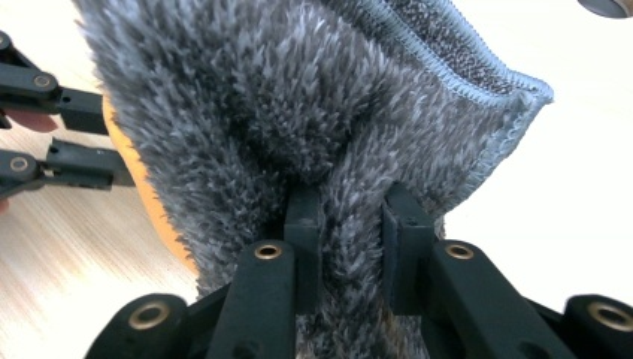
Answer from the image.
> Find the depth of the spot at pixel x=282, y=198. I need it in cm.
Depth: 9.1 cm.
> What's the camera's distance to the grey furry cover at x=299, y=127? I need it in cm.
I'd estimate 8.2 cm.
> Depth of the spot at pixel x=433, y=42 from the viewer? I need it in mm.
Its depth is about 107 mm.
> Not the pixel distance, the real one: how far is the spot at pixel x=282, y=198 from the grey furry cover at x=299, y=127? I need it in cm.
2.1 cm
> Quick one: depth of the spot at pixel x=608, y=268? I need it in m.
I'd say 0.173 m.
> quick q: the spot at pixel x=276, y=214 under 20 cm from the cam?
yes
